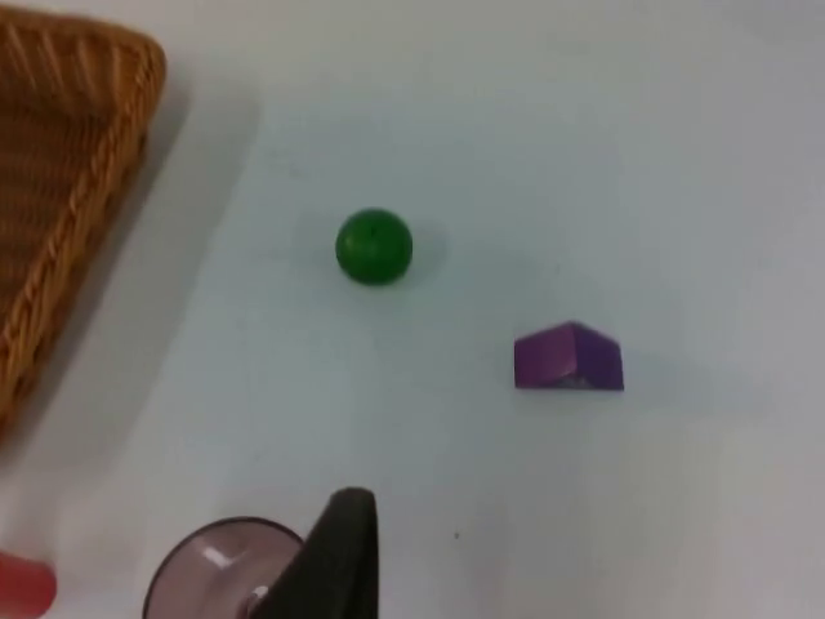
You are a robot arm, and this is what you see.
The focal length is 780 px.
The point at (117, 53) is 0.064 m above the table.
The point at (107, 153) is 0.060 m above the table.
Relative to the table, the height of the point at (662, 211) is 0.000 m.
